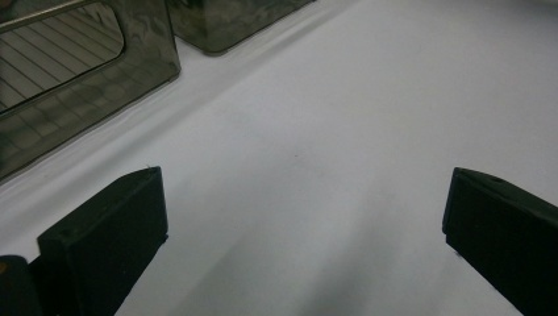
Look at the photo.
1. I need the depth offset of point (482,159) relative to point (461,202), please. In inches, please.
~3.4 inches
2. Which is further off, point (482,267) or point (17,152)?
point (17,152)
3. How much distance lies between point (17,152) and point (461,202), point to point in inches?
~7.1 inches
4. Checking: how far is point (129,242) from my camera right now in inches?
~2.6 inches
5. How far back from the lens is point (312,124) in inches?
~6.9 inches
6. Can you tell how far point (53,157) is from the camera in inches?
~5.7 inches
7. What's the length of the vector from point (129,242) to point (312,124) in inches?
~5.1 inches
